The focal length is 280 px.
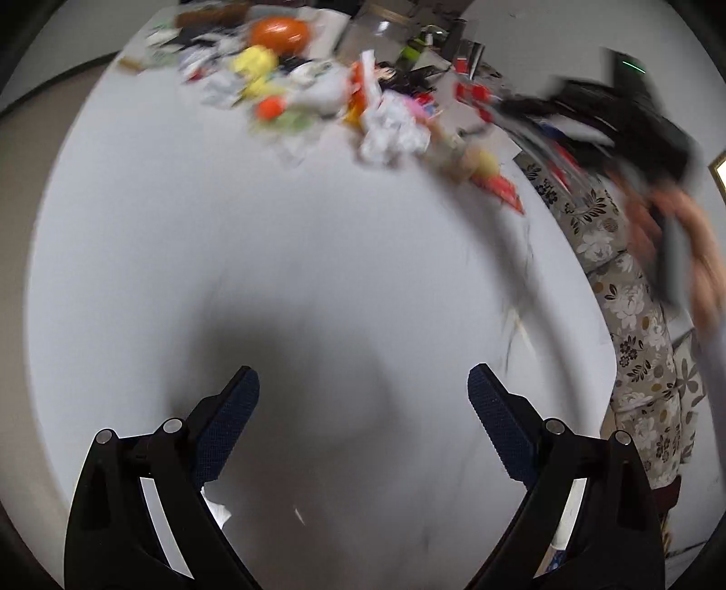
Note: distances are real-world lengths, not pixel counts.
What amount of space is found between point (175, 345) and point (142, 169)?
0.172 metres

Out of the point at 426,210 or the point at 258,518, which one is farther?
the point at 426,210

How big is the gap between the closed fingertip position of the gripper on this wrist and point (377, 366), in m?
0.069

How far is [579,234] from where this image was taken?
3.594 ft

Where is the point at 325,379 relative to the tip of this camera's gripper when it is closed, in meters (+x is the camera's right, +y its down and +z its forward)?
(-0.026, 0.021, 0.046)

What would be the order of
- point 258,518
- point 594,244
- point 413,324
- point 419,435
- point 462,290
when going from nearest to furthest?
point 258,518
point 419,435
point 413,324
point 462,290
point 594,244

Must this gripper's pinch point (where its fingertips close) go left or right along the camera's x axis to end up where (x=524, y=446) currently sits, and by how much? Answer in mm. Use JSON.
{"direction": "right", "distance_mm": 46}

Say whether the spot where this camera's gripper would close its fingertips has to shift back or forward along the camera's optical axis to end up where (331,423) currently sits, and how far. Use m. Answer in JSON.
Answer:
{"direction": "forward", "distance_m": 0.035}

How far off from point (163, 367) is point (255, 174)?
7.04 inches

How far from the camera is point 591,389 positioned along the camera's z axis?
32.3 cm

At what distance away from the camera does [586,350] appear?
35.8cm

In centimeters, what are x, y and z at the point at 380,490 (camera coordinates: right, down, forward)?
(1.1, 13.4, 15.6)

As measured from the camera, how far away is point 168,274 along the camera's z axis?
157 millimetres

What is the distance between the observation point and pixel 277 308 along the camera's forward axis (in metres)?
0.183

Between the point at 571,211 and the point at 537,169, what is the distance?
29.2 centimetres

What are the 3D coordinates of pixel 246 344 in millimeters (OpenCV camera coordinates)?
(-76, 32, 164)

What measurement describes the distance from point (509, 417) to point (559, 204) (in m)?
1.531

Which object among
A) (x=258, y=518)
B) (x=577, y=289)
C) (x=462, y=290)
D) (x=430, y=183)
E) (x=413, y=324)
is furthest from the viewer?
(x=577, y=289)

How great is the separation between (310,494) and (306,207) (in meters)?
0.220

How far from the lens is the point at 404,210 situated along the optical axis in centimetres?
28.3

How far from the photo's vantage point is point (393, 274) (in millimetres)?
239

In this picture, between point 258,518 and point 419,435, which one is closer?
point 258,518

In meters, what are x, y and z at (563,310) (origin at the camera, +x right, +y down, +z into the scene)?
(0.314, 0.026, 0.362)

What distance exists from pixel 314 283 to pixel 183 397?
0.122 metres

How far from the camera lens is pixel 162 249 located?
16.1cm

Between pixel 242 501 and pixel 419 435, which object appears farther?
pixel 419 435

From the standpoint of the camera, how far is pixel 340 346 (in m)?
0.191
